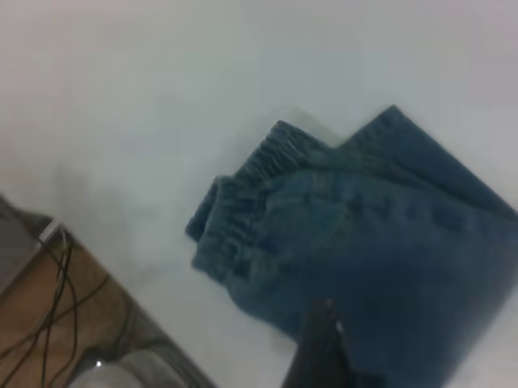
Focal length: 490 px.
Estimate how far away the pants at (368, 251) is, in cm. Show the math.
Physical span: about 27.1 cm
Opposite edges: (253, 152), (473, 341)
Apparent span = sqrt((473 - 253)^2 + (341 - 152)^2) = 290 px
Distance = focal length * physical span / apparent span = 490 * 27.1 / 290 = 45.8 cm
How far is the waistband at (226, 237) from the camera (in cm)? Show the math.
Physical span: about 9.6 cm
Opposite edges: (213, 277), (243, 186)
Apparent span = sqrt((243 - 213)^2 + (277 - 186)^2) = 96 px
Distance = focal length * physical span / apparent span = 490 * 9.6 / 96 = 49.0 cm
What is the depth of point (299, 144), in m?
0.494
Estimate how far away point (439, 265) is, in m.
0.448
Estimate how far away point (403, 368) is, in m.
0.448
